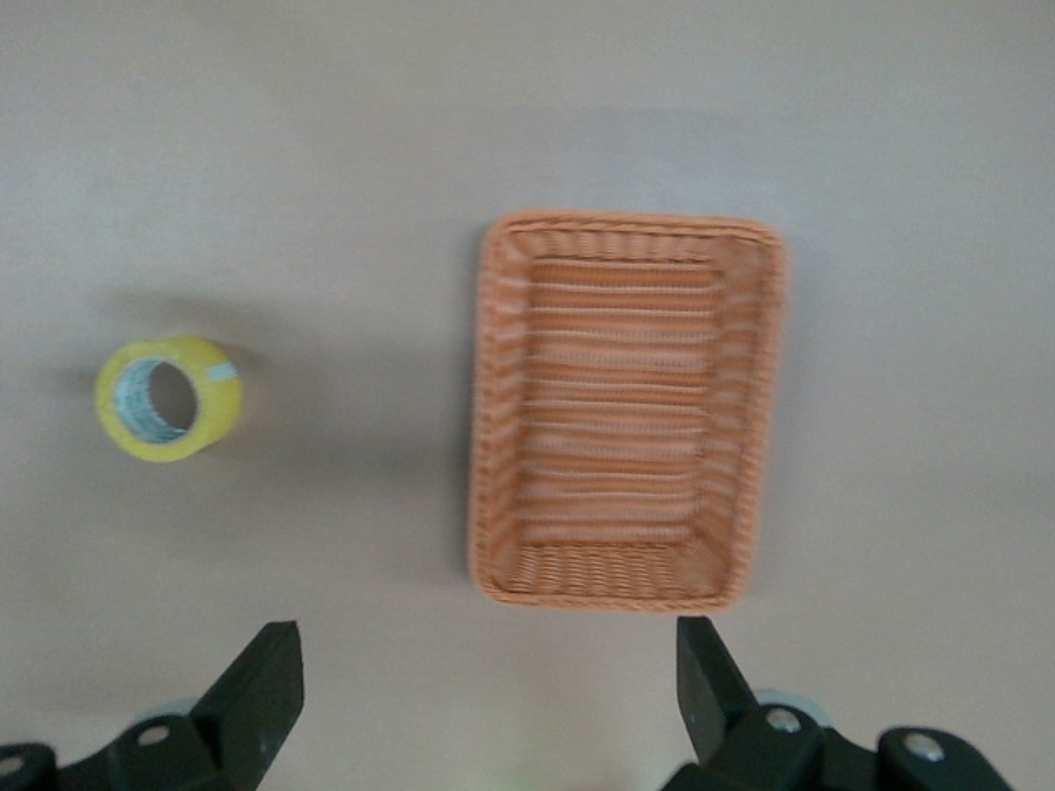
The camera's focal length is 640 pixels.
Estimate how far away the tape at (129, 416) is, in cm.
57.1
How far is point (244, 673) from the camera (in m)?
0.12
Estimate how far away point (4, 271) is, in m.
0.59
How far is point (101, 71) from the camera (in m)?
0.56
